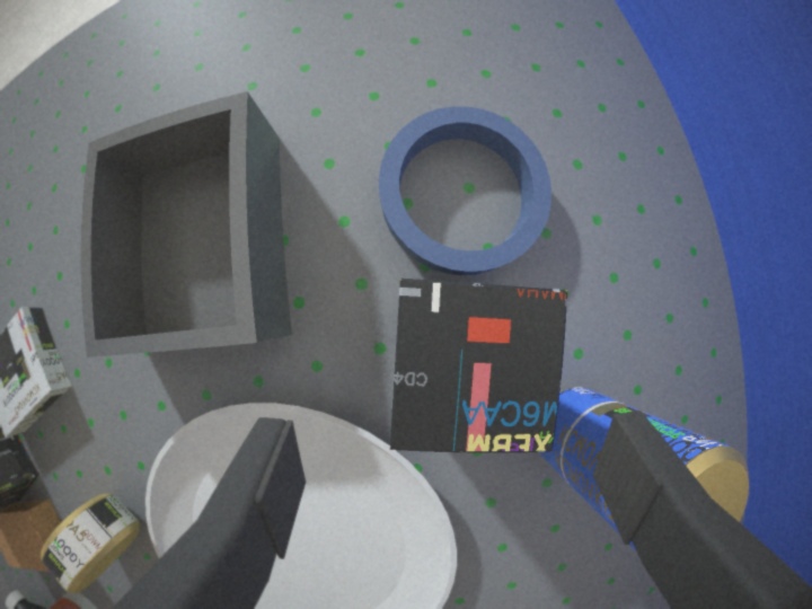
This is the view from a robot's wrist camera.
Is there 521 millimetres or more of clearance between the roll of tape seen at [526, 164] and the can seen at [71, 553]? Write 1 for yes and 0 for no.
0
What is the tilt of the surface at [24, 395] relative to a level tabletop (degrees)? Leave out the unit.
0
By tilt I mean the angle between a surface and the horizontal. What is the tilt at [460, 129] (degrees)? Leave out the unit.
90
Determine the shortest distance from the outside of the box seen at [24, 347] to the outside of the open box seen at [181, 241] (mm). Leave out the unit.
89
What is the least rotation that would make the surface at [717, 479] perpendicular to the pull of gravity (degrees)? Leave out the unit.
0
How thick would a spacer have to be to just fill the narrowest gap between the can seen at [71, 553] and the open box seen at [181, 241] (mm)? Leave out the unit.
107
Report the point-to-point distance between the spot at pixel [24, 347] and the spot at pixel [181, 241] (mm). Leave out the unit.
169
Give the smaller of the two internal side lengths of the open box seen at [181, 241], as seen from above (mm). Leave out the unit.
92
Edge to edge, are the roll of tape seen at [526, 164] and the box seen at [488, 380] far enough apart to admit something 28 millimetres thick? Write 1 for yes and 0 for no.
0
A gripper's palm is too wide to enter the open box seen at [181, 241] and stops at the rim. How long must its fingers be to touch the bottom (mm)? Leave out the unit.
51
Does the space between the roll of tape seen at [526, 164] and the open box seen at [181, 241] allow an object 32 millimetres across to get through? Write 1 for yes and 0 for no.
1
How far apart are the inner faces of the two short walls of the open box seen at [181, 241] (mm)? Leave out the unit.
109
